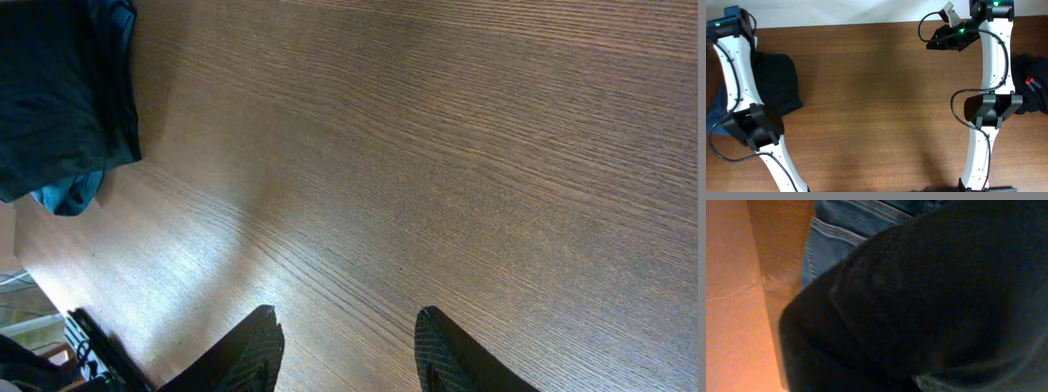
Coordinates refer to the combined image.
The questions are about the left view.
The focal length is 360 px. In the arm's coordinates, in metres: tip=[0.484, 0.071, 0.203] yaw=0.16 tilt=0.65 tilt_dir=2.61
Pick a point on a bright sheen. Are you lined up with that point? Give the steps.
Bright sheen: at (236, 235)
Where the gripper would land if lowered straight down: (483, 233)
Error right in the image: about -0.282 m
Error up in the image: about -0.025 m
Image right, in the arm's axes = (cos(yaw), sin(yaw)) = (cos(0.16), sin(0.16)) = (0.987, 0.159)
Image up, in the arm's axes = (-sin(yaw), cos(yaw)) = (-0.159, 0.987)
Move = error right * image right + error up * image up = -0.282 * (0.987, 0.159) + (-0.025) * (-0.159, 0.987) = (-0.274, -0.070) m
Target = tip + move = (0.484, 0.071) + (-0.274, -0.070) = (0.210, 0.001) m
Distance to move = sqrt((-0.274)^2 + (-0.070)^2) = 0.283 m
Lined up (within 0.02 m)? 0.283 >= 0.02, so no
